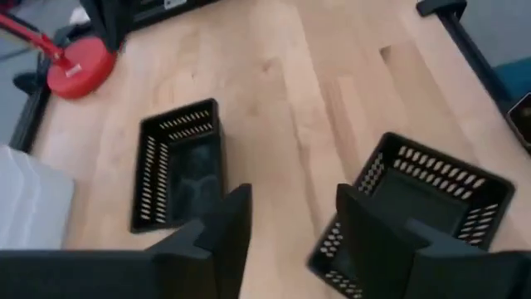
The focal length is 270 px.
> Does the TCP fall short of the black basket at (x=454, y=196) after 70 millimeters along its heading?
Yes.
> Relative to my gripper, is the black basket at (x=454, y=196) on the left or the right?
Right, I think.
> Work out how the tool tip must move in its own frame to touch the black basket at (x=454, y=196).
Go 182 millimeters right, 82 millimeters down and 147 millimeters forward.
